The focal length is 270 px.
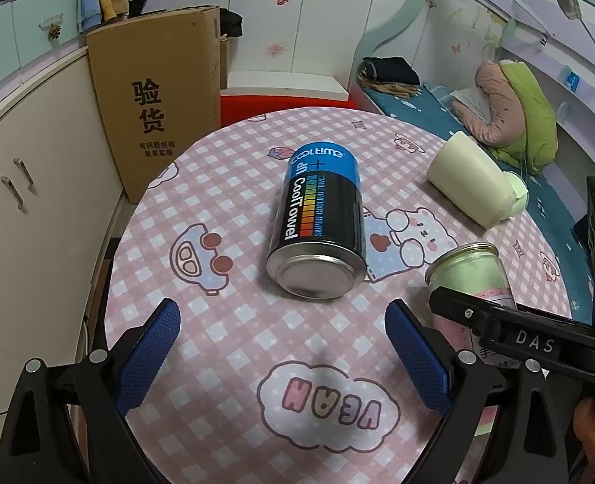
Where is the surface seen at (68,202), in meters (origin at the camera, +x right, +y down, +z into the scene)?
(-0.742, -0.119, 0.623)

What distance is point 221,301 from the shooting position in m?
0.186

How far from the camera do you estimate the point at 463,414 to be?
0.156ft

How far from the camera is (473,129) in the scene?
1.173m

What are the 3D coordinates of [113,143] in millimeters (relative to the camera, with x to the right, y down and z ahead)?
(-747, -399, 844)

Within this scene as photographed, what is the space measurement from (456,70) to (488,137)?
75.8 centimetres

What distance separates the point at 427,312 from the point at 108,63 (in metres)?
1.059

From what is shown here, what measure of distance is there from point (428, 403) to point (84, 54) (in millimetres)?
1124

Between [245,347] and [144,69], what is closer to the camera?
[245,347]

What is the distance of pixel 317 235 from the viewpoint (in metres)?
0.151

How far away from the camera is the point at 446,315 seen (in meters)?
0.149

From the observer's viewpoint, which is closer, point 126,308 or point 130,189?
point 126,308

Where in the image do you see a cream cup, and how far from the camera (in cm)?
(468, 178), 24.8 cm

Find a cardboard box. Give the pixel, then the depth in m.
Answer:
[156,99], 0.742 m

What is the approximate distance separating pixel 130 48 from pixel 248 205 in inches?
32.21

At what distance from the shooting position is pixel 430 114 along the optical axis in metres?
1.217

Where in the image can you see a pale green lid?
(518,193)

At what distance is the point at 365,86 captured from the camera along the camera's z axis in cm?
131.5

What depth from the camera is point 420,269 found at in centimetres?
22.9

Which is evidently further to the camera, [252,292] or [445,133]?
[445,133]
